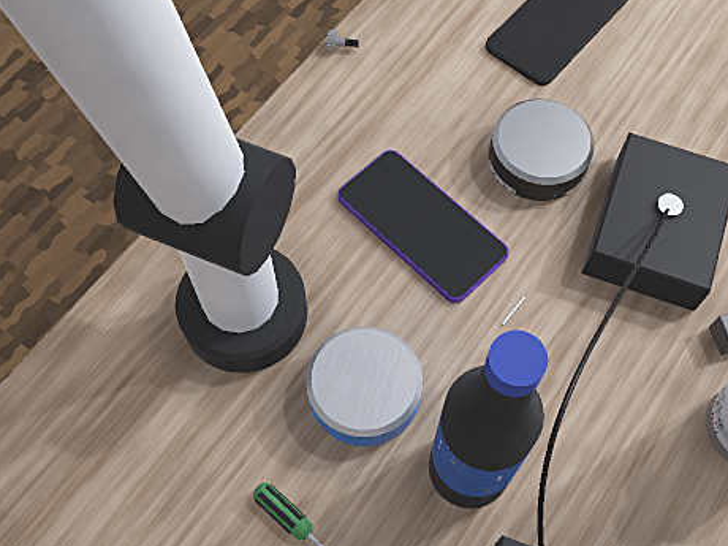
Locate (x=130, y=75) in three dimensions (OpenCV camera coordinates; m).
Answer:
(-0.092, -0.078, 0.355)

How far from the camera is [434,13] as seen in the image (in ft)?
2.753

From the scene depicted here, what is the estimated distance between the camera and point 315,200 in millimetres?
751

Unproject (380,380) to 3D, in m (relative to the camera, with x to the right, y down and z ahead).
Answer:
(0.012, 0.078, 0.645)

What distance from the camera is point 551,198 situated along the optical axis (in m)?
0.743

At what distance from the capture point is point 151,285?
2.352 feet

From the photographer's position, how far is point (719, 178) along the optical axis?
714 millimetres

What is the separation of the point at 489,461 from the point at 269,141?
0.377 m

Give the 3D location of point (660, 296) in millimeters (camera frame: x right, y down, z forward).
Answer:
(236, 19, 704)

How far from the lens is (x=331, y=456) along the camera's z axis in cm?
65.6

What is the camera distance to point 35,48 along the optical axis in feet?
1.117

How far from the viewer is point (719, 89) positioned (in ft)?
2.629

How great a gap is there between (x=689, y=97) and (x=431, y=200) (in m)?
0.262

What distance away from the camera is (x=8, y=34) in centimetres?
169.4
